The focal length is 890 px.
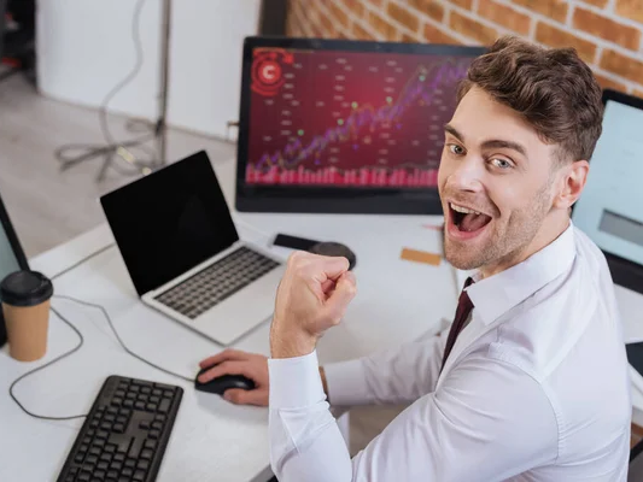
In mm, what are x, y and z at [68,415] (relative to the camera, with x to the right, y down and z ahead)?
(-415, 285, 1455)

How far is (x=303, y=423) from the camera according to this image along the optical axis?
1.27m

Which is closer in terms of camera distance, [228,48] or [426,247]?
[426,247]

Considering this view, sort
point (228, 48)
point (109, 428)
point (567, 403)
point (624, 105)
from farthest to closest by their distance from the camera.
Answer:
point (228, 48)
point (624, 105)
point (109, 428)
point (567, 403)

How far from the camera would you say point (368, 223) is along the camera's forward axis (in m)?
2.10

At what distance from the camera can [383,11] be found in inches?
103

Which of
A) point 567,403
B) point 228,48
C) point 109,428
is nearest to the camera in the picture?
point 567,403

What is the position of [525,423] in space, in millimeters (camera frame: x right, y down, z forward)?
(270, 242, 1188)

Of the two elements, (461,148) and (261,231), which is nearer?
(461,148)

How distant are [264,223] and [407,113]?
1.34 ft

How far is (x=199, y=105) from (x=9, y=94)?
970 mm

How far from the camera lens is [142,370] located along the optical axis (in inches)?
62.0

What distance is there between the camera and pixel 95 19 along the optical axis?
12.2ft

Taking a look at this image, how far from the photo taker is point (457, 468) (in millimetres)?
1192

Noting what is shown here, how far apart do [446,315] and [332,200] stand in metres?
0.44

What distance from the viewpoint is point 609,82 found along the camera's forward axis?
2021 millimetres

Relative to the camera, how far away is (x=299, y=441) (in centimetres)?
125

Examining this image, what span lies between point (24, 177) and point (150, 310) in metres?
1.98

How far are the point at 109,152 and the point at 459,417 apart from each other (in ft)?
9.05

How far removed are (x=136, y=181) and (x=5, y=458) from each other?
572 mm

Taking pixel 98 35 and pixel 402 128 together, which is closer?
pixel 402 128

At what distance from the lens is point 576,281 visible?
52.6 inches

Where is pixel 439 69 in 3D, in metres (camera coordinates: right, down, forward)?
(0.26, -0.38, 2.00)
